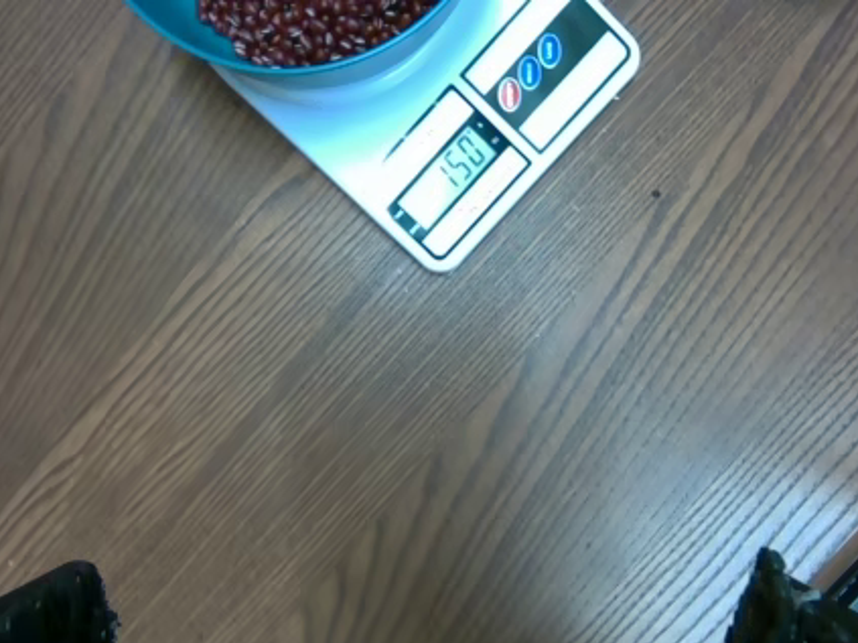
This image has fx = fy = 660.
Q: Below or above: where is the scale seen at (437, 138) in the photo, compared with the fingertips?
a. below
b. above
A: b.
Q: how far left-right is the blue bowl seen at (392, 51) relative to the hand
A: Left: 1.6 cm
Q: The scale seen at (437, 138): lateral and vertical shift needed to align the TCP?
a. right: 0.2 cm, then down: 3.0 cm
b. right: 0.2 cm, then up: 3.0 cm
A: b.
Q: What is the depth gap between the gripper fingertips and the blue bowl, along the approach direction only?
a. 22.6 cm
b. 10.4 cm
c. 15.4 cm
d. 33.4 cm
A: a.
